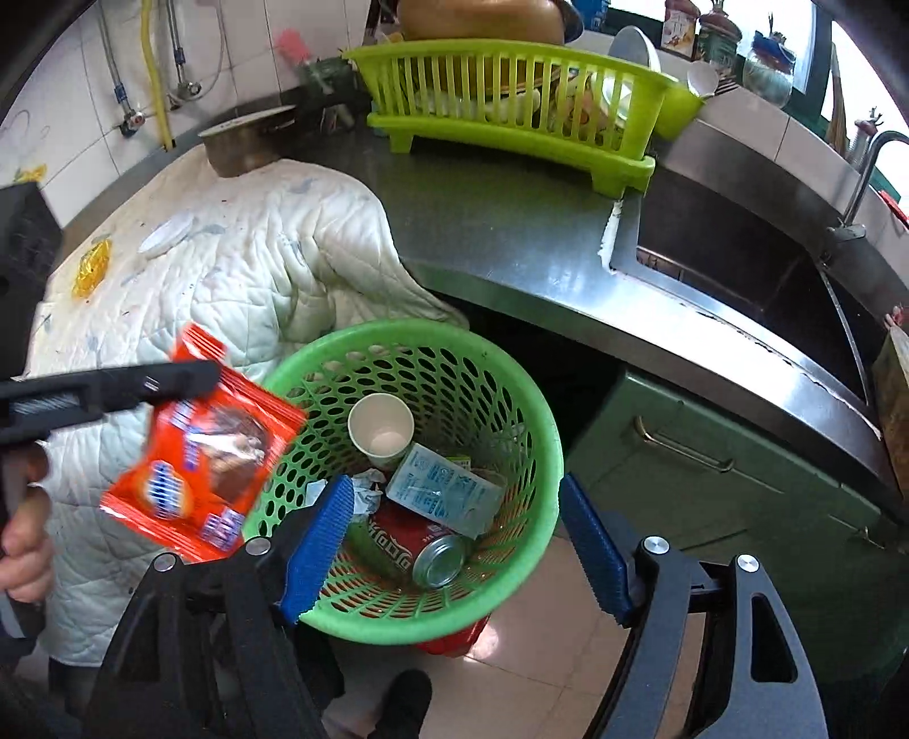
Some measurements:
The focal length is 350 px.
Q: Rotate the picture 270 degrees clockwise. Does the cup near (380, 424) end up above or below the orange wrapper near (202, 448)?
A: above
Q: If a caption for this image read 'the orange wrapper near (202, 448) is on the left, the cup near (380, 424) is on the right', would the caption contain an error?
A: no
